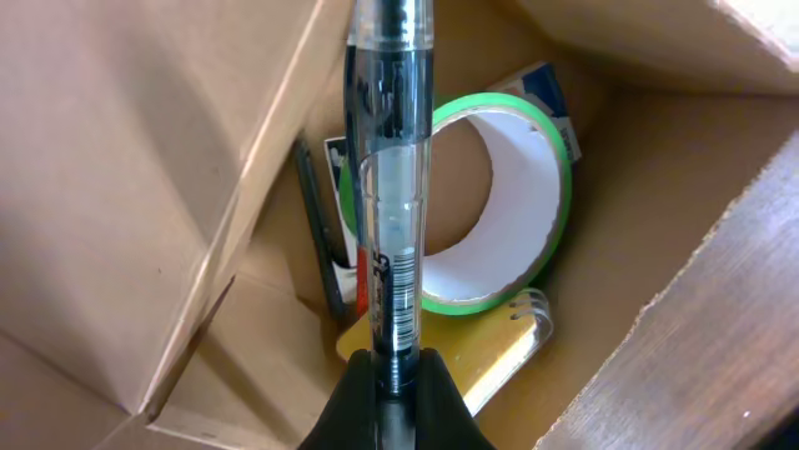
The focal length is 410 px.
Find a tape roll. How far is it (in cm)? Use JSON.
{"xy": [476, 274], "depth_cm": 18.9}
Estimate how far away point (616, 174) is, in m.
0.18
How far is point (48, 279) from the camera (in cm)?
12.7
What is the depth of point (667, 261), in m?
0.14
